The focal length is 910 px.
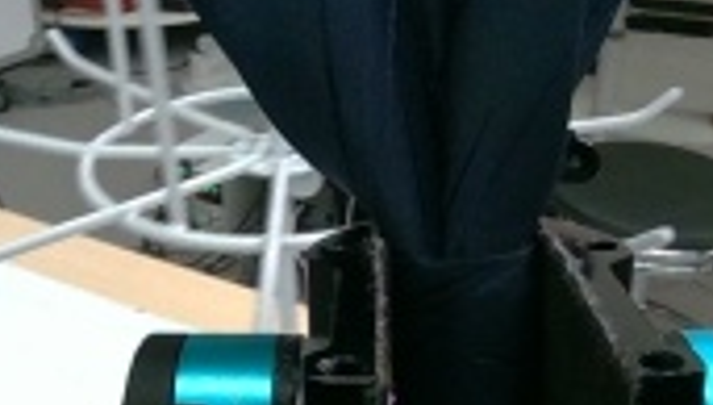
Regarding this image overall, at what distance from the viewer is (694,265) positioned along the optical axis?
3.546ft

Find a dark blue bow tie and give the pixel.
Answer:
(444, 35)

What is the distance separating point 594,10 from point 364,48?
2.8 cm

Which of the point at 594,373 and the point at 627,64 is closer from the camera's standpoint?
the point at 594,373

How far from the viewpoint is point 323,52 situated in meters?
0.10

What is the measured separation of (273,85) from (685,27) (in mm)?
1865

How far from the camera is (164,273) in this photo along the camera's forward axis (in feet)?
1.91

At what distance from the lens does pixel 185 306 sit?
548 millimetres

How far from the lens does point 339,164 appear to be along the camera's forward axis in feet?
0.35

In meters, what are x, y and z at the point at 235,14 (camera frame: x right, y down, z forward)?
(-0.013, -0.020, 0.101)

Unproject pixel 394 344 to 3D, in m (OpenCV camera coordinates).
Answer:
(0.005, 0.017, 0.109)

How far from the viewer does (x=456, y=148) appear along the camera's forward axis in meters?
0.10

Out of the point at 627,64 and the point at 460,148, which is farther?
the point at 627,64

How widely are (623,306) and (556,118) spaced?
0.02 meters

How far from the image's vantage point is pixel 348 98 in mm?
98

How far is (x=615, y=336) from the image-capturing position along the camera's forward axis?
8.2 centimetres

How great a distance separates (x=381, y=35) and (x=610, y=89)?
71.49 inches
